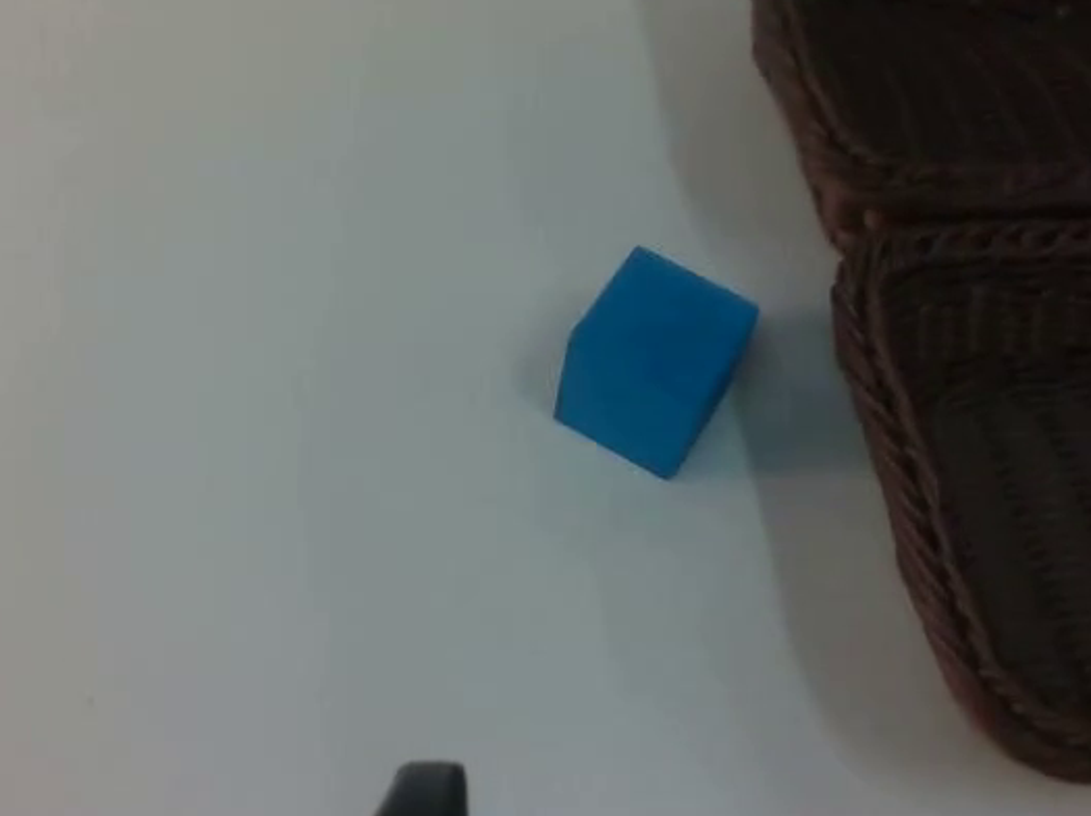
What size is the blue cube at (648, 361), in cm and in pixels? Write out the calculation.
Actual span ≈ 6.6 cm
Opposite edges: (603, 445), (695, 276)
Apparent span = √((695 − 603)² + (445 − 276)²) = 192 px
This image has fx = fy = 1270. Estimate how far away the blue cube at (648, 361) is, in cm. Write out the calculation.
Distance = focal length × actual span ÷ apparent span = 1270 × 6.6 ÷ 192 = 43.7 cm
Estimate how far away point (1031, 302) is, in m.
0.451
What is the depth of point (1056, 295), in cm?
45.0
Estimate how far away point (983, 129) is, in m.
0.527
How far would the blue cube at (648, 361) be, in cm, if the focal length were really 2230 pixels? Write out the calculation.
Distance = focal length × actual span ÷ apparent span = 2230 × 6.6 ÷ 192 = 76.7 cm
